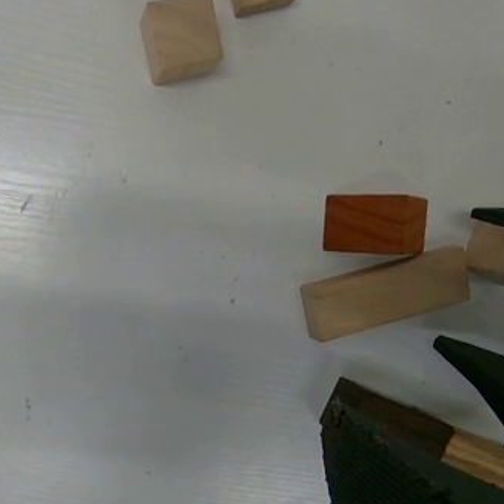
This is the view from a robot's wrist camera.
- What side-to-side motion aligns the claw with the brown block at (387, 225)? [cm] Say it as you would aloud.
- Right twelve centimetres
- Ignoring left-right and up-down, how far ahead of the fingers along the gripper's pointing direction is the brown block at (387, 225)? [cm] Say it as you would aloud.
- Sixteen centimetres
